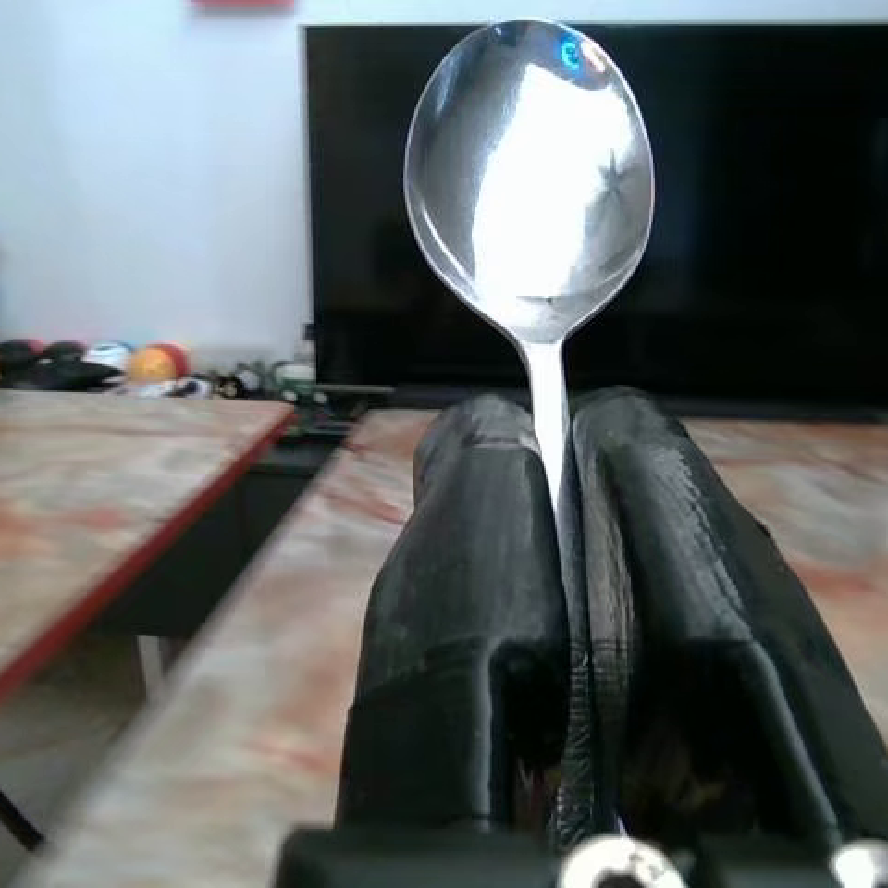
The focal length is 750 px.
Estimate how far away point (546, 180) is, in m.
0.118
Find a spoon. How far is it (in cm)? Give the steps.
Position in the image: (530, 174)
Endpoints: (464, 301), (653, 204)
Apparent span = sqrt((653 - 464)^2 + (301 - 204)^2) = 212 px
True span: about 3.4 cm
Distance = focal length * true span / apparent span = 750 * 3.4 / 212 = 12.0 cm
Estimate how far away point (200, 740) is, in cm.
36.2
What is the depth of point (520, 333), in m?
0.114
